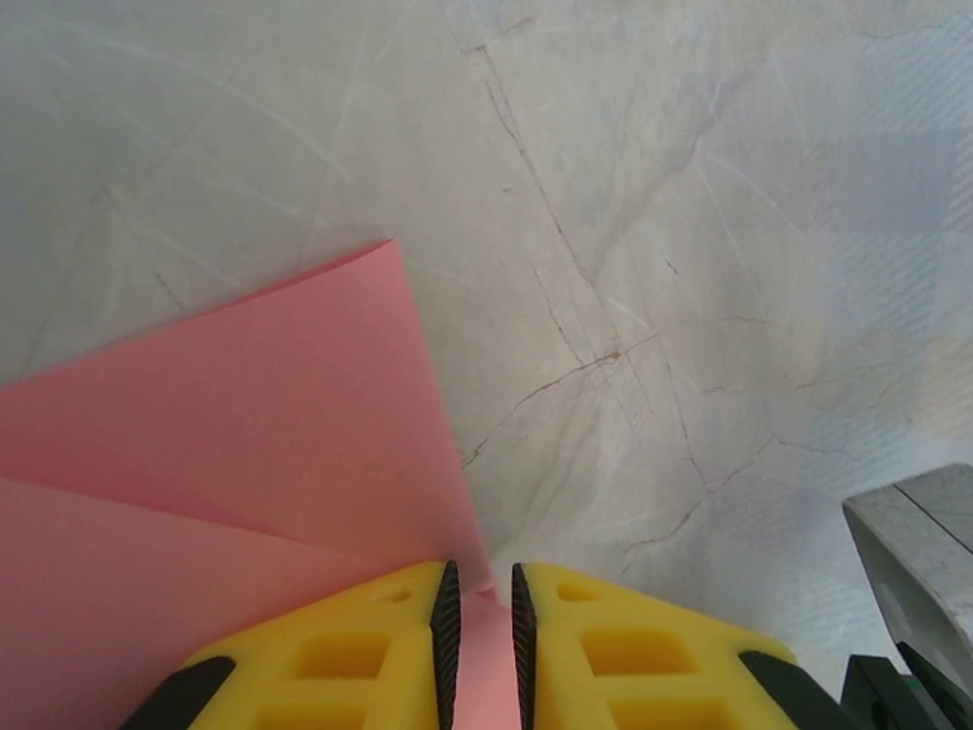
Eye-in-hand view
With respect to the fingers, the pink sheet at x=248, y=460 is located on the left.
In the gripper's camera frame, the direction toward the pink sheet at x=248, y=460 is up.
